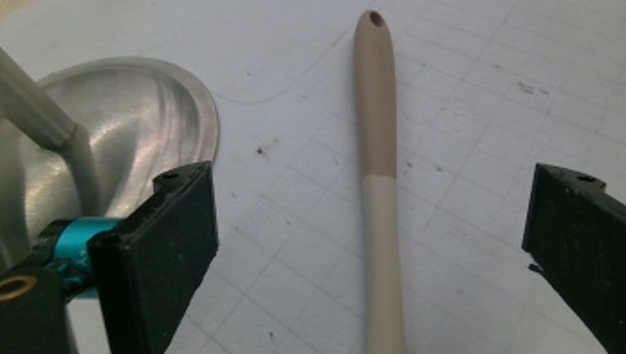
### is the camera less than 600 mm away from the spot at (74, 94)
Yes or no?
Yes.

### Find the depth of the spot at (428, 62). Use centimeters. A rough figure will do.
22 cm.

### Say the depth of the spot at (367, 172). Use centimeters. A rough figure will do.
18 cm.

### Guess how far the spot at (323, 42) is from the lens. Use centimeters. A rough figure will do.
24 cm.

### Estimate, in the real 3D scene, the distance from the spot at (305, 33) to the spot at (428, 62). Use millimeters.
80 mm.

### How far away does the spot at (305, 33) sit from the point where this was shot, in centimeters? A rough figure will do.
25 cm.

